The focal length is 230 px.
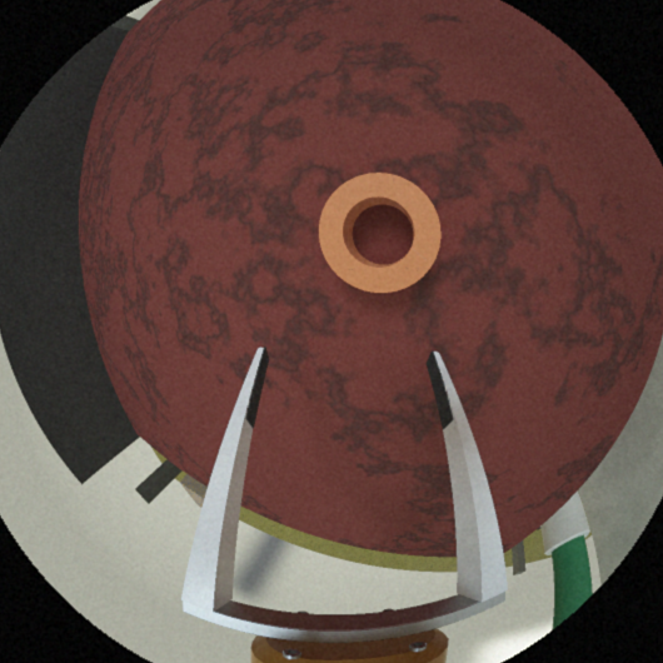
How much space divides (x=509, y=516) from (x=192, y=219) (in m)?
0.425

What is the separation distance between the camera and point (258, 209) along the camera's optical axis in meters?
0.126

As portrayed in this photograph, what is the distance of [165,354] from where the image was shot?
215mm

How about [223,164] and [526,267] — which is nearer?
[526,267]

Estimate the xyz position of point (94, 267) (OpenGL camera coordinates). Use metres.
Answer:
(-0.410, 0.112, -0.241)

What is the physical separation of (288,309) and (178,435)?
1.040 feet

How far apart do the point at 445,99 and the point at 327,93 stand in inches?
2.68

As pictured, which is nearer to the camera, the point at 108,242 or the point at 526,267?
the point at 526,267

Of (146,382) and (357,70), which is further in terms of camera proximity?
(146,382)

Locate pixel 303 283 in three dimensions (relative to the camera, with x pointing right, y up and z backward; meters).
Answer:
(-0.016, 0.028, -0.134)

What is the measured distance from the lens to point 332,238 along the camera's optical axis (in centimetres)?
10.1

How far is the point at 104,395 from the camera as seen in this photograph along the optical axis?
0.350 metres

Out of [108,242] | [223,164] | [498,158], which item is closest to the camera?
[498,158]

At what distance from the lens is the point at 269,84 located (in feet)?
0.292

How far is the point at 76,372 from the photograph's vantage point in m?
0.282

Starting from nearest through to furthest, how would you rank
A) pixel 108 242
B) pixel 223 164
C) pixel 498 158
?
pixel 498 158 → pixel 223 164 → pixel 108 242

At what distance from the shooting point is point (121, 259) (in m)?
0.197

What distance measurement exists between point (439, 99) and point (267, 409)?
0.814 ft

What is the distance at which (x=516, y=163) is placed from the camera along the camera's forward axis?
7.1 cm

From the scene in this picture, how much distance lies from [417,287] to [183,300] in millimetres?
185

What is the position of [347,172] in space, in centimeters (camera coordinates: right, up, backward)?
(0.9, 8.4, -10.3)

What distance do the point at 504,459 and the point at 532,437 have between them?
29mm

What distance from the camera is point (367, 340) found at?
0.133 metres
